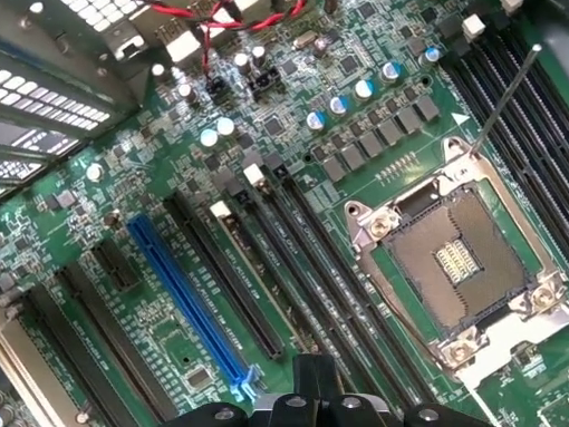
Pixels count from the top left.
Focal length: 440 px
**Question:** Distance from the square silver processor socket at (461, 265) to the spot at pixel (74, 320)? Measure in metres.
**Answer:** 0.19

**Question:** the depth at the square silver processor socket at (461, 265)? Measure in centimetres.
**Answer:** 21

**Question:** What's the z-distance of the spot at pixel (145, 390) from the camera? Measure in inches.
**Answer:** 8

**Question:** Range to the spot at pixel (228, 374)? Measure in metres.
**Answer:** 0.20

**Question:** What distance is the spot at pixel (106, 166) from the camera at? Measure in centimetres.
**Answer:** 21

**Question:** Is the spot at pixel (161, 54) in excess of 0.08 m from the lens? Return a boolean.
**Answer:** true

